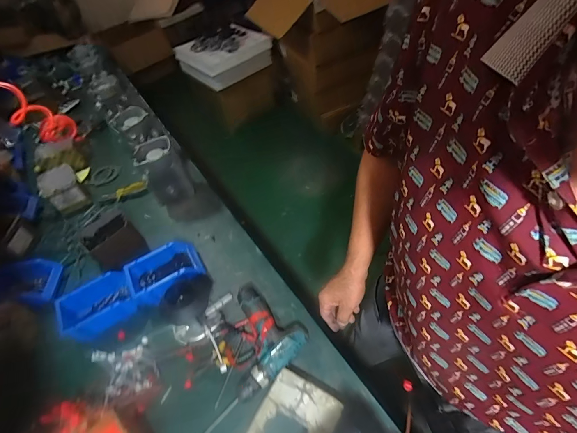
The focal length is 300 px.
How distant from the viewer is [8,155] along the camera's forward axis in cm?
110.6

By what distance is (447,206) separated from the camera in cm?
24.5

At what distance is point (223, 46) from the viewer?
87.70 inches

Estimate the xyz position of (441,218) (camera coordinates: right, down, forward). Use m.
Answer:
(0.127, 0.002, 0.253)

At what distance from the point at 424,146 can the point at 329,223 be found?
1.570 metres

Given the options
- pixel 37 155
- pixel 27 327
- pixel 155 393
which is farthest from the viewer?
pixel 37 155

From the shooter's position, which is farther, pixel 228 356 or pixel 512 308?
pixel 228 356

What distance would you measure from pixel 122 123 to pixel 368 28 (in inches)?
58.30

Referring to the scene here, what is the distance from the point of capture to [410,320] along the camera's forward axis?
1.171ft

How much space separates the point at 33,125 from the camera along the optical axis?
1.465 metres

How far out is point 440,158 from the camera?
0.241 meters

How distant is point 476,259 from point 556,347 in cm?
7.4

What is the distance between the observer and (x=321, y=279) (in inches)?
64.59

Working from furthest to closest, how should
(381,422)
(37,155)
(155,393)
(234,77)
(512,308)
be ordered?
1. (234,77)
2. (37,155)
3. (155,393)
4. (381,422)
5. (512,308)

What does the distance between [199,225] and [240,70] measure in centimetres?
178.4

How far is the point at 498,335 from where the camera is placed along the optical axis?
0.249m

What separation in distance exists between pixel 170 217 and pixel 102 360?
45.0cm

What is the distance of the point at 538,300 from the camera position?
0.201m

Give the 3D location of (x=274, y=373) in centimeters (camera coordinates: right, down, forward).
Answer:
(-2.8, 32.7, 63.5)

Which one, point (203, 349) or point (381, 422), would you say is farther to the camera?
point (203, 349)

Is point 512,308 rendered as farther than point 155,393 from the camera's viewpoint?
No

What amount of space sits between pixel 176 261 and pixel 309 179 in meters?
1.647

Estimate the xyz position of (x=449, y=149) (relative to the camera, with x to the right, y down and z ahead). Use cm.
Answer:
(12.2, -5.1, 23.1)
